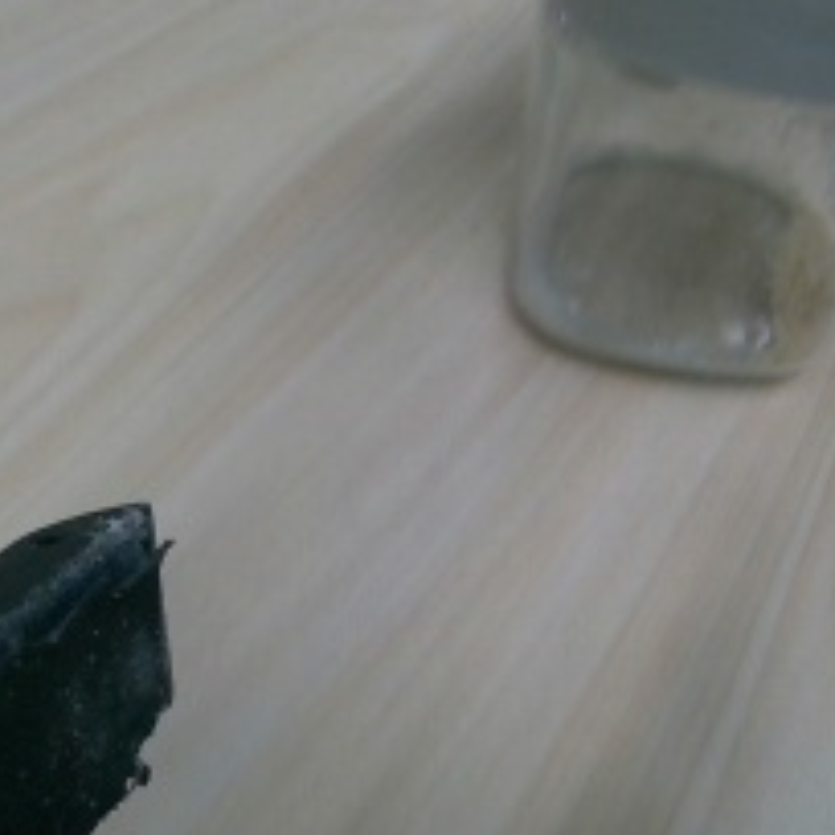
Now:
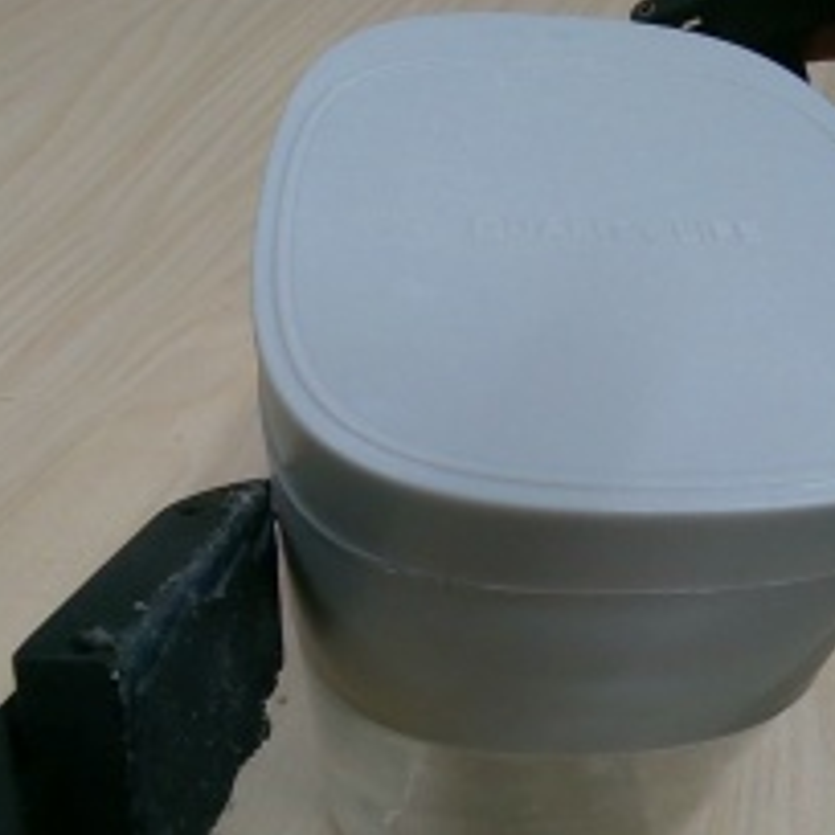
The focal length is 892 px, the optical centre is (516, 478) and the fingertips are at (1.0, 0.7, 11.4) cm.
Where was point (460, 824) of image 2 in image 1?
[627, 255]
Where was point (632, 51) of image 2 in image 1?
out of view
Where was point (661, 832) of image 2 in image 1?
[794, 335]
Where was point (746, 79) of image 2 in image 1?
out of view
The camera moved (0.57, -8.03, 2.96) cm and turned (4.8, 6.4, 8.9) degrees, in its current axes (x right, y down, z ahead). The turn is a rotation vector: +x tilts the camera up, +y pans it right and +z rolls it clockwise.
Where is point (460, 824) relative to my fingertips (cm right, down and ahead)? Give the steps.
In image 1: (627, 255)
Lens distortion: small
Without the rotation = (627, 255) rotated by (-4.8, -6.4, -8.9) degrees = (497, 327)
Disparity in y = 327 - 824 = -497 px
Pixels from centre = 327 - 478 = -151 px
Depth = (focal length × move down - pixels from centre × move ahead) / disparity = (892 × (-8.03) - (-151) × 2.96) / (-497) = (-7162.76 - (-446.96)) / (-497) = -6715.8 / (-497) = 13.5 cm
Right of the camera = (x - centre x) × depth / focal length = (460 - 516) × 13.5 / 892 = -0.8 cm
Down from the camera = (y - centre y) × depth / focal length = (824 - 478) × 13.5 / 892 = 5.2 cm
Offset = (right, down, depth) - fingertips = (-0.8, 5.2, 13.5) - (1.0, 0.7, 11.4) = (-1.8, 4.5, 2.1) cm
Between the fingers? no
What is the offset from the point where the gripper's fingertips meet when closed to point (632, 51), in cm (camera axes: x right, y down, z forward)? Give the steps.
In image 1: out of view, so can't triangulate
Depth ≈ 10.5 cm
Right of the camera = (x - centre x) × depth / focal length = (632 - 516) × 10.5 / 892 = 1.4 cm
Down from the camera = (y - centre y) × depth / focal length = (51 - 478) × 10.5 / 892 = -5.0 cm
Offset = (right, down, depth) - fingertips = (1.4, -5.0, 10.5) - (1.0, 0.7, 11.4) = (0.4, -5.7, -0.9) cm
Between the fingers? no
